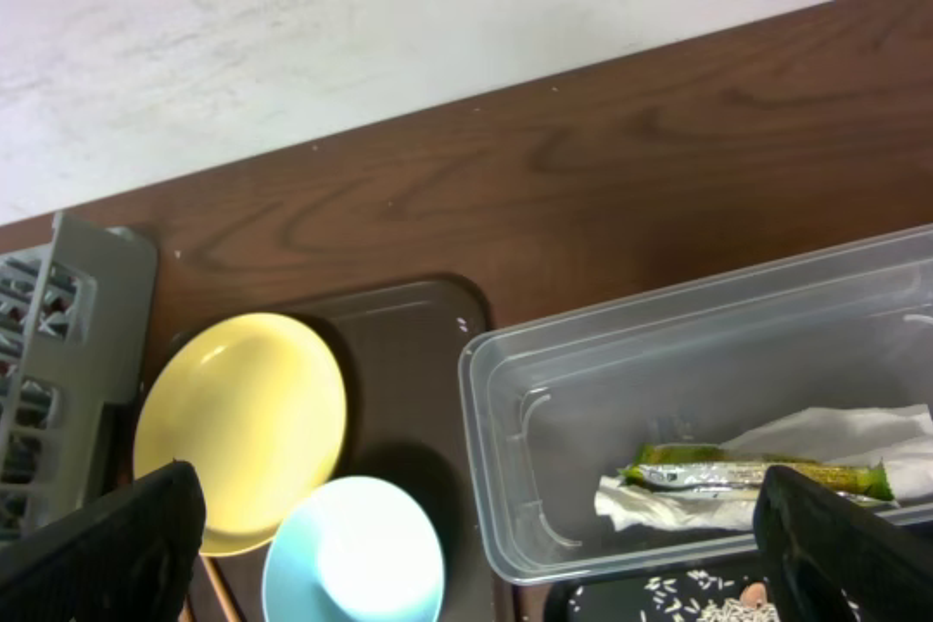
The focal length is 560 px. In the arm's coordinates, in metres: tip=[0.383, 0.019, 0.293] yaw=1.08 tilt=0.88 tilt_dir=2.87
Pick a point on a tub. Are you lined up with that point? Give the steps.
Tub: at (617, 380)
Where the gripper would land if it went straight down: (593, 548)
Gap right in the image ≈ 0.026 m
Gap up in the image ≈ 0.107 m
Image right, in the arm's axes = (cos(yaw), sin(yaw)) = (cos(1.08), sin(1.08)) = (0.471, 0.882)
Image up, in the arm's axes = (-sin(yaw), cos(yaw)) = (-0.882, 0.471)
Move = gap right × image right + gap up × image up = 0.026 × (0.471, 0.882) + 0.107 × (-0.882, 0.471) = (-0.082, 0.073) m
Goal = tip + move = (0.383, 0.019) + (-0.082, 0.073) = (0.301, 0.092) m
Length of the move = √((-0.082)² + 0.073²) = 0.110 m
Lined up (within 0.02 m)? 0.110 ≥ 0.02, so no
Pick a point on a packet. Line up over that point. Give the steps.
Packet: at (736, 467)
Where the gripper would land if it went straight down: (593, 548)
Gap right in the image ≈ 0.086 m
Gap up in the image ≈ 0.041 m
Image right, in the arm's axes = (cos(yaw), sin(yaw)) = (cos(1.08), sin(1.08)) = (0.471, 0.882)
Image up, in the arm's axes = (-sin(yaw), cos(yaw)) = (-0.882, 0.471)
Move = gap right × image right + gap up × image up = 0.086 × (0.471, 0.882) + 0.041 × (-0.882, 0.471) = (0.004, 0.095) m
Goal = tip + move = (0.383, 0.019) + (0.004, 0.095) = (0.387, 0.114) m
Length of the move = √(0.004² + 0.095²) = 0.095 m
Lined up before moving (within 0.02 m)? 0.095 ≥ 0.02, so no
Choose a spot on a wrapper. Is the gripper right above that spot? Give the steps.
Wrapper: at (838, 439)
Where the gripper would land if it went straight down: (593, 548)
Gap right in the image ≈ 0.146 m
Gap up in the image ≈ 0.058 m
Image right, in the arm's axes = (cos(yaw), sin(yaw)) = (cos(1.08), sin(1.08)) = (0.471, 0.882)
Image up, in the arm's axes = (-sin(yaw), cos(yaw)) = (-0.882, 0.471)
Move = gap right × image right + gap up × image up = 0.146 × (0.471, 0.882) + 0.058 × (-0.882, 0.471) = (0.018, 0.156) m
Goal = tip + move = (0.383, 0.019) + (0.018, 0.156) = (0.401, 0.175) m
Length of the move = √(0.018² + 0.156²) = 0.157 m
Lined up (within 0.02 m)? 0.157 ≥ 0.02, so no
